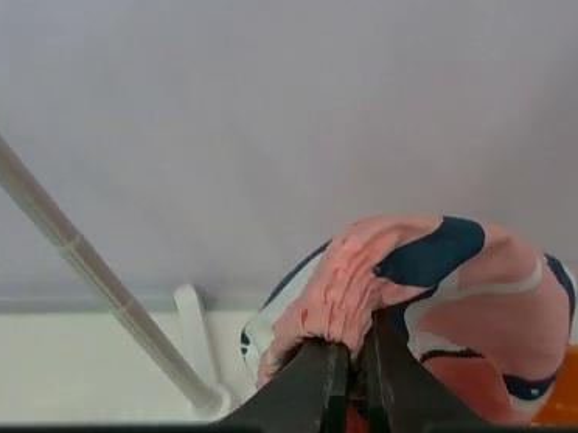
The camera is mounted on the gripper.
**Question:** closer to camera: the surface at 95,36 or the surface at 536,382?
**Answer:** The surface at 536,382.

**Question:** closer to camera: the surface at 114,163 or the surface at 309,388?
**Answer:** The surface at 309,388.

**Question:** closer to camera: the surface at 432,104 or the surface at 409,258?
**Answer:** The surface at 409,258.

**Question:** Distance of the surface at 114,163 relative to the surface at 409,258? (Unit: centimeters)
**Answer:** Estimated: 59.3 cm.

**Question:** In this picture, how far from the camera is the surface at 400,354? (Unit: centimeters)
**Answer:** Its depth is about 10.6 cm.

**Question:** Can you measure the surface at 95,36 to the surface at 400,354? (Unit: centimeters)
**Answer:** About 52.3 cm.

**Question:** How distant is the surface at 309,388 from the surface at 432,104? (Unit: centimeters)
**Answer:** Roughly 50.4 cm.

